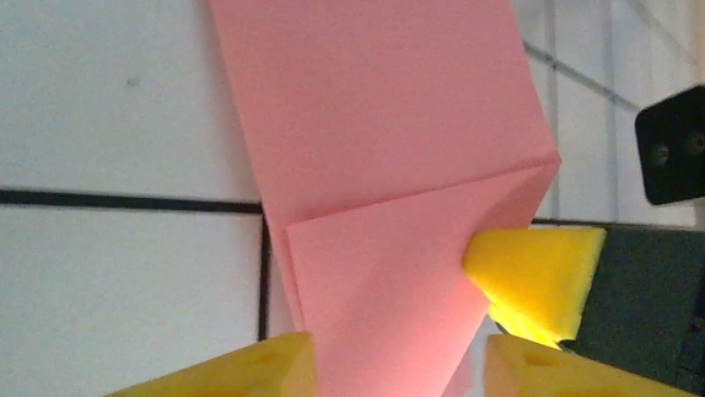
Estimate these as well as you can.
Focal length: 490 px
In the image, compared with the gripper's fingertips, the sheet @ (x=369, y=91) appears higher.
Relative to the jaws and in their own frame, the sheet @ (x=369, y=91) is 0.9 cm left, 2.6 cm up and 9.0 cm forward.
